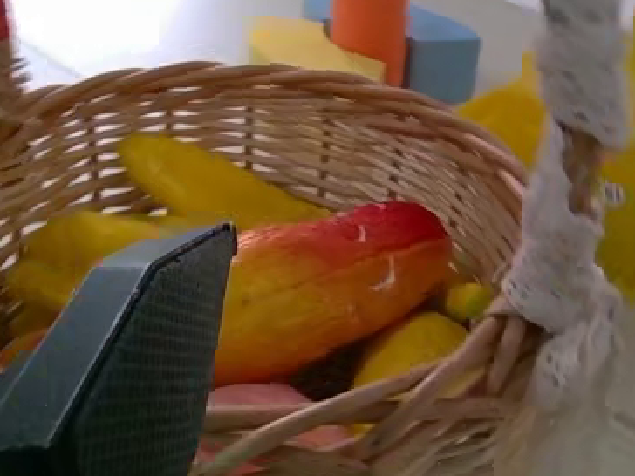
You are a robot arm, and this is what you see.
Give the depth of the orange cylinder at pixel (372, 9) relative to the camera. Roughly 41.9 centimeters.
Give the depth of the spot at (363, 229) relative to the camera. Roughly 24.3 centimeters.
Give the depth of the spot at (288, 271) relative to the camera. Roughly 22.6 centimeters.
Give the depth of the spot at (297, 161) relative to the camera. Roughly 29.4 centimeters.
Give the depth of the spot at (353, 274) relative to the camera. Roughly 23.2 centimeters.
